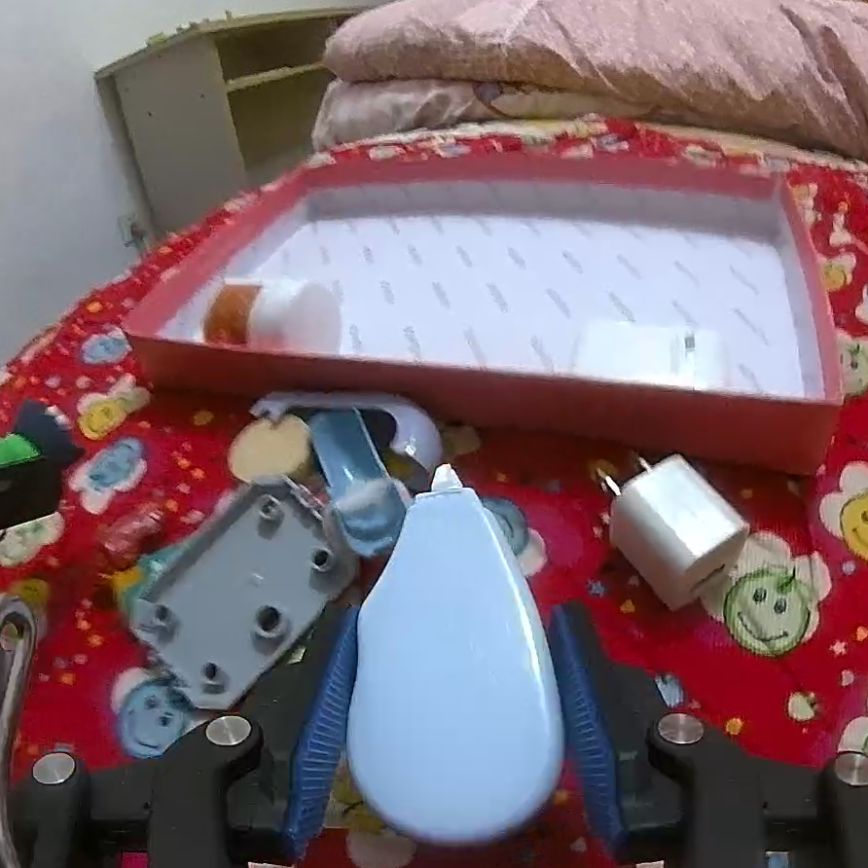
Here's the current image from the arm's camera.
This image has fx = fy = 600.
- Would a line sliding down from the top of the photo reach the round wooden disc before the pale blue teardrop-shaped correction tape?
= yes
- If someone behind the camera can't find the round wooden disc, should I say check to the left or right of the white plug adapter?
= left
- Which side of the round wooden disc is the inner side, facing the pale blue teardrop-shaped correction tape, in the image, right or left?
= right
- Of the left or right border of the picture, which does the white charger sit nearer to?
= right
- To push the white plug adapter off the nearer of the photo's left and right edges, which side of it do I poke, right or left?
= left
